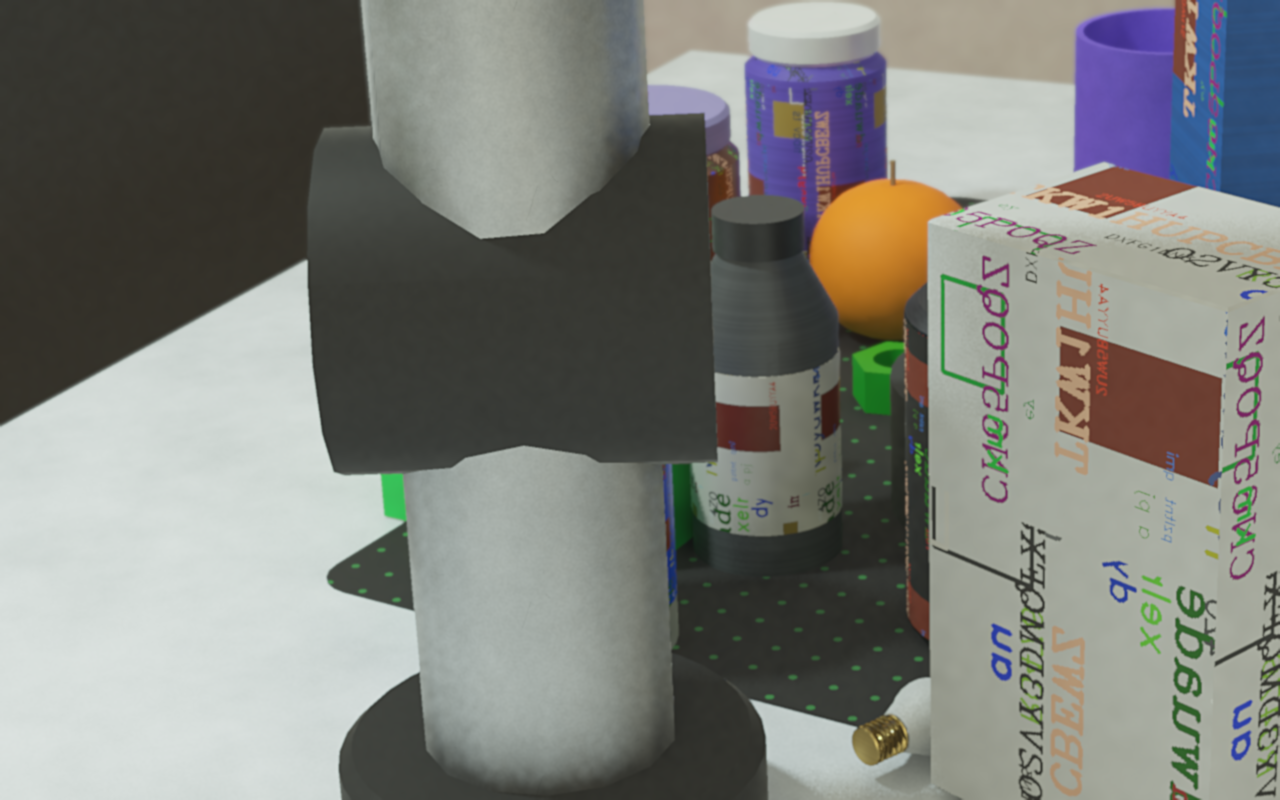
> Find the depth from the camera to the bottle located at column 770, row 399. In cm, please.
86.1 centimetres
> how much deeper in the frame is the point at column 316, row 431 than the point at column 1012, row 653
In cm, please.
30.8 centimetres
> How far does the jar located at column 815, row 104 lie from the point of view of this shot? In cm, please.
111.8 centimetres
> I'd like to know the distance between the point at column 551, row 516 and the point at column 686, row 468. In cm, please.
24.3 centimetres
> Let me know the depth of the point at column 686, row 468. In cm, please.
90.5 centimetres
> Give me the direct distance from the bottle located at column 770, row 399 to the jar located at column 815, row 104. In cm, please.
28.7 centimetres
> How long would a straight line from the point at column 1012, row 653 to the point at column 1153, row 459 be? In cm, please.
8.4 centimetres
